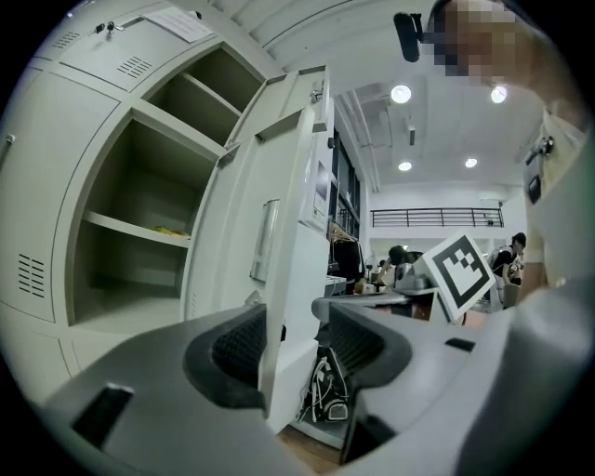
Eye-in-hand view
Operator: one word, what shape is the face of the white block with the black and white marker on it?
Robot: Square
Operator: Say which is more distant from the camera: the spot at pixel column 201, row 240 or the spot at pixel column 348, row 163.
Robot: the spot at pixel column 348, row 163
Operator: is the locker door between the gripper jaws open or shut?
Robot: It's open.
Operator: I need to know which of the spot at pixel column 302, row 303 and the door near column 278, row 242 is farther from the camera.
Robot: the spot at pixel column 302, row 303
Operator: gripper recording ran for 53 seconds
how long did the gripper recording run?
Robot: 53 seconds
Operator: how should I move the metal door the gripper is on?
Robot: Keep a light grip on its edge and swing it slowly along its hinge arc, so you don't strain the hinge.
